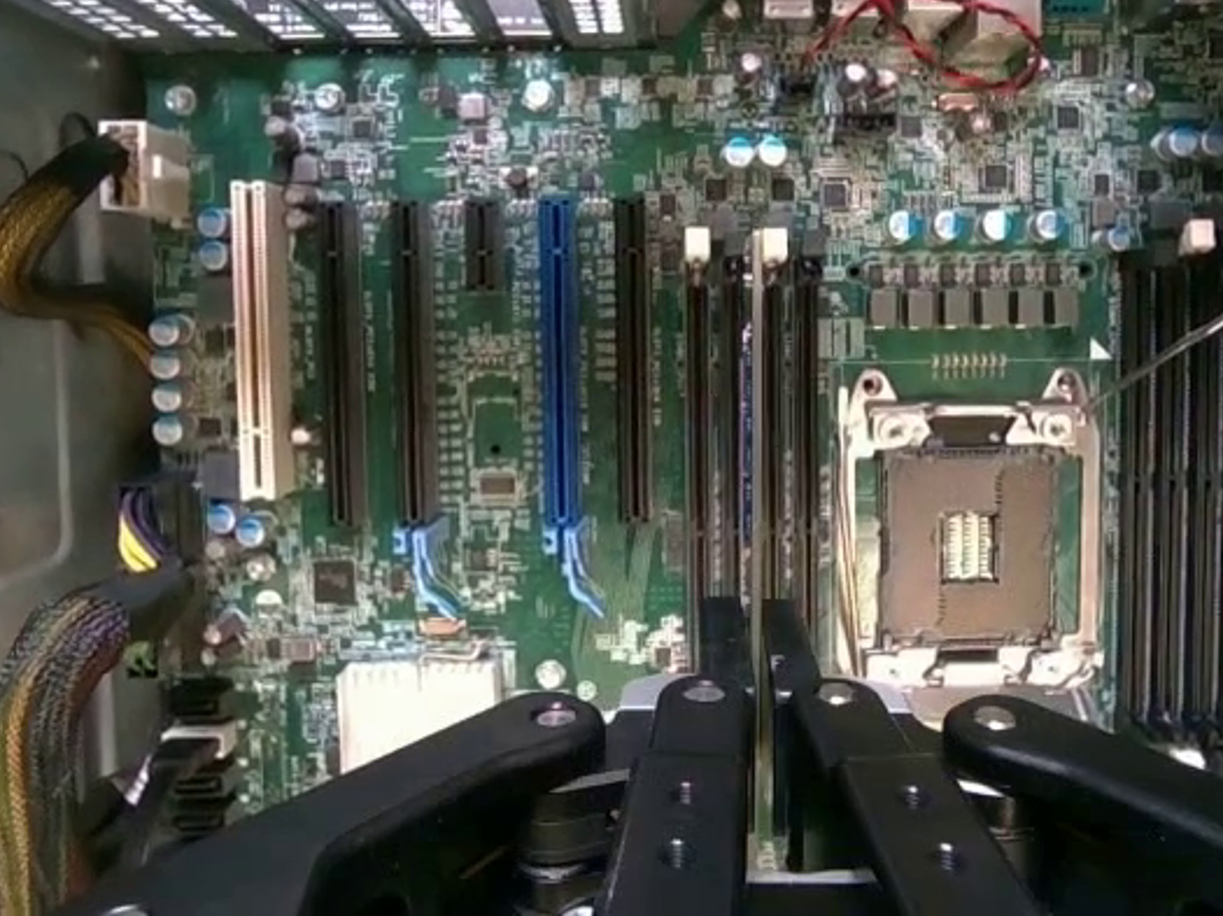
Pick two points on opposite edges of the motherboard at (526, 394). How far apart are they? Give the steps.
Real size: about 27.5 cm
Edges: (153, 430), (1125, 337)
Size in pixels = sqrt((1125 - 153)^2 + (430 - 337)^2) = 976 px
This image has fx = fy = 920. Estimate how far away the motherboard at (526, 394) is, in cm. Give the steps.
Distance from the camera = focal length * real size / size in pixels = 920 * 27.5 / 976 = 25.9 cm
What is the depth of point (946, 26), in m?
0.248
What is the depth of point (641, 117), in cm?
25.9
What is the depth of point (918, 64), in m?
0.258
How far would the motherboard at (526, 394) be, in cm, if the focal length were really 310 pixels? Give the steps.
Distance from the camera = focal length * real size / size in pixels = 310 * 27.5 / 976 = 8.7 cm
